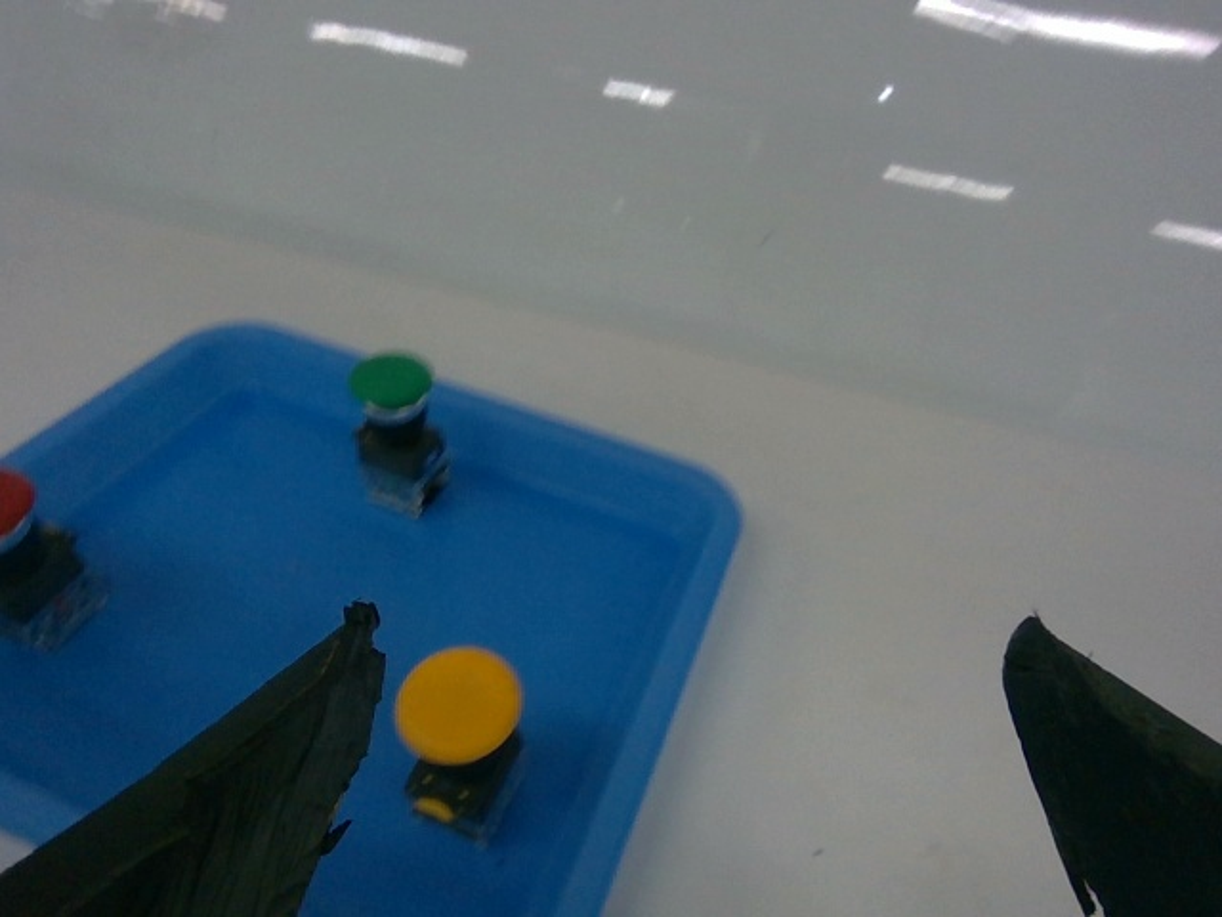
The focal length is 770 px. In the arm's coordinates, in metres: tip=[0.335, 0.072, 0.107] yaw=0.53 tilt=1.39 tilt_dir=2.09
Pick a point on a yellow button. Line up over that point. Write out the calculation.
Yellow button: pixel (459, 702)
Spot straight below the gripper: below the picture
Gap right in the picture ≈ -0.050 m
Gap up in the picture ≈ 0.073 m
Picture right, in the arm's axes = (cos(yaw), sin(yaw)) = (cos(0.53), sin(0.53)) = (0.863, 0.506)
Picture up, in the arm's axes = (-sin(yaw), cos(yaw)) = (-0.506, 0.863)
Move = gap right × picture right + gap up × picture up = -0.050 × (0.863, 0.506) + 0.073 × (-0.506, 0.863) = (-0.080, 0.038) m
New position = tip + move = (0.335, 0.072) + (-0.080, 0.038) = (0.255, 0.110) m
Distance to move = √((-0.080)² + 0.038²) = 0.089 m
Lined up to begin with (within 0.02 m)? 0.089 ≥ 0.02, so no
